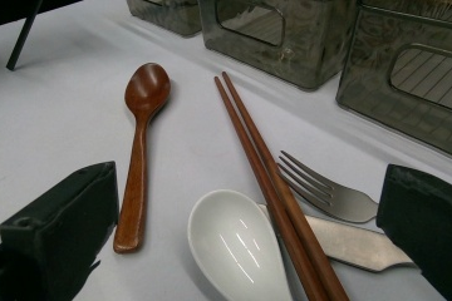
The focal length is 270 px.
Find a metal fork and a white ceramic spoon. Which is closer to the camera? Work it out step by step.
Metal fork: pixel (344, 203), depth ≈ 15.8 cm
White ceramic spoon: pixel (234, 243), depth ≈ 13.5 cm
Compare the depths: 13.5 < 15.8
Answer: white ceramic spoon
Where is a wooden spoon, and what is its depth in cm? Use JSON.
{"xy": [148, 85], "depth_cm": 23.9}
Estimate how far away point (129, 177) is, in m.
0.184
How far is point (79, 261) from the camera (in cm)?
6.5
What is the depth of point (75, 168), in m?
0.204
